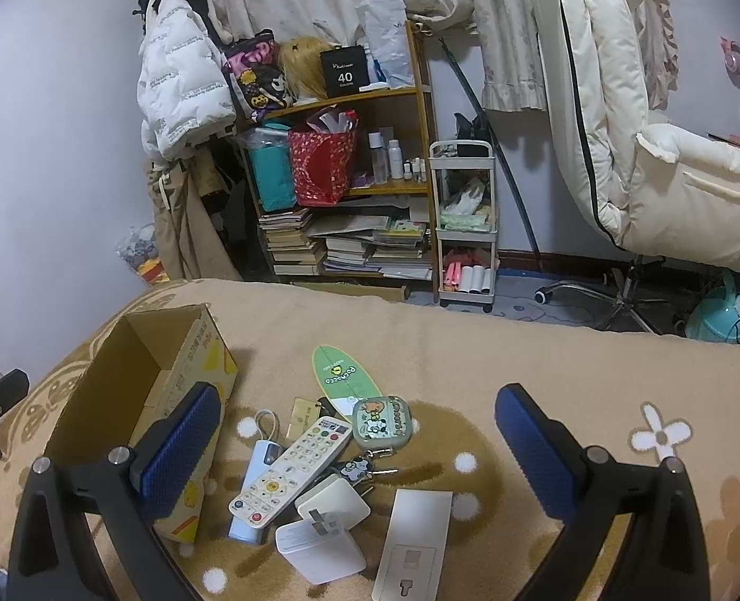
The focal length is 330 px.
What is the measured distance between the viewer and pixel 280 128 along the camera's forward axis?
38.43 inches

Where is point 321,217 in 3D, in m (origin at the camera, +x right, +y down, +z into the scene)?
(-0.184, -0.317, 1.211)

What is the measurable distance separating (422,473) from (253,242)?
129.7cm

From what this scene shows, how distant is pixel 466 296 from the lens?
1102mm

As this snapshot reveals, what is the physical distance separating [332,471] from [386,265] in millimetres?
977

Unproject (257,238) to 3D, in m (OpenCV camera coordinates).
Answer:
(-0.487, -0.269, 1.336)

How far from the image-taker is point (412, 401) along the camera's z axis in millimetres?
339

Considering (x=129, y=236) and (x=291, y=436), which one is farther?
(x=129, y=236)

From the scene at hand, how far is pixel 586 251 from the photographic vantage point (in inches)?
44.25

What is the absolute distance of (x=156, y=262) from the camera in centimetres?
117.9

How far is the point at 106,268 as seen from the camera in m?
1.073

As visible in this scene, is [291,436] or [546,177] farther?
[546,177]

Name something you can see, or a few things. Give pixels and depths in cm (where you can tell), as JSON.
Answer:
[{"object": "pale blue power bank", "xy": [245, 531], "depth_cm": 21.5}, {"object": "green oval tag", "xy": [339, 375], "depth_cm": 37.2}, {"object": "white padded chair", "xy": [649, 180]}, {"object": "green cartoon case", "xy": [381, 423], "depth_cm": 29.3}, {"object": "small white cart", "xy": [467, 225], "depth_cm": 96.4}, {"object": "flat white card", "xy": [415, 546], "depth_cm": 20.1}]

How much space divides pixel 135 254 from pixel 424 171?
1.203 meters

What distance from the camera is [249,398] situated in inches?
14.33

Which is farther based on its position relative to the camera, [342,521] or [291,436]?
[291,436]

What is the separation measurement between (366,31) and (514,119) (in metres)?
0.603

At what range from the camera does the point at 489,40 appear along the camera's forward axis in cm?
74.0
